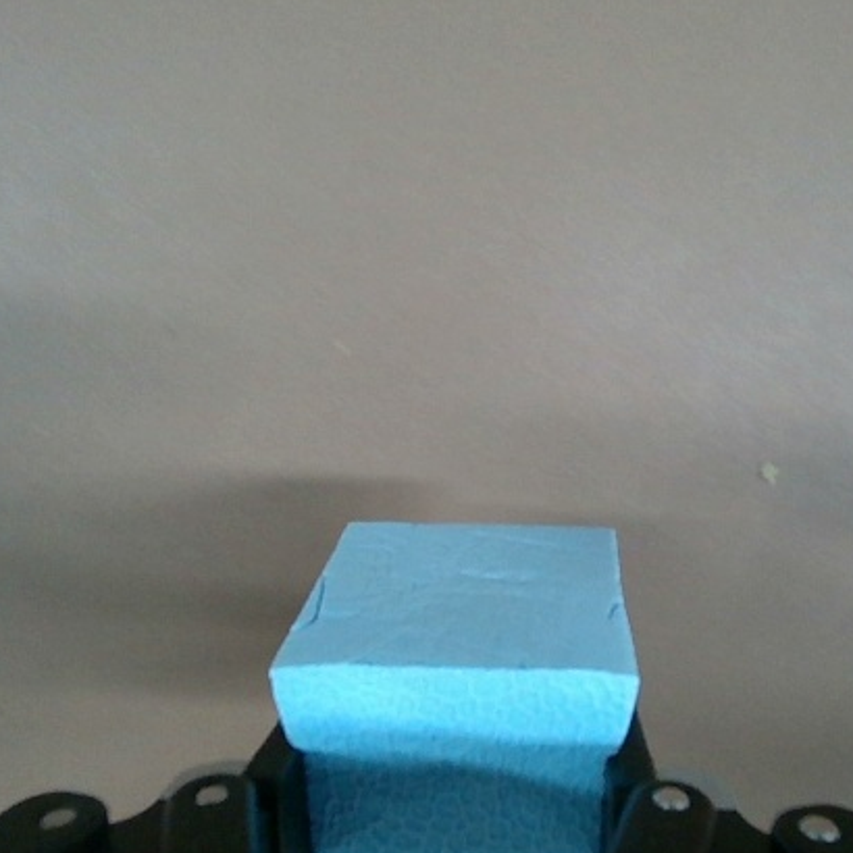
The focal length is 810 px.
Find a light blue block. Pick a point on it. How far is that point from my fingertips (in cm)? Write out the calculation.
Where the fingertips would meet: pixel (465, 759), depth ≈ 16.4 cm
Light blue block: pixel (456, 675), depth ≈ 12.0 cm
Ahead = object depth - fingertip depth = 12.0 - 16.4 = -4.4 cm
Right of the fingertips ≈ 0.1 cm
Down from the fingertips ≈ -2.9 cm
Total distance = √(ahead² + right² + down²) = √((-4.4)² + 0.1² + (-2.9)²) = 5.3 cm
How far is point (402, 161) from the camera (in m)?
0.240
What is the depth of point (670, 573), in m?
0.270
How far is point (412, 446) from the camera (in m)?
0.252
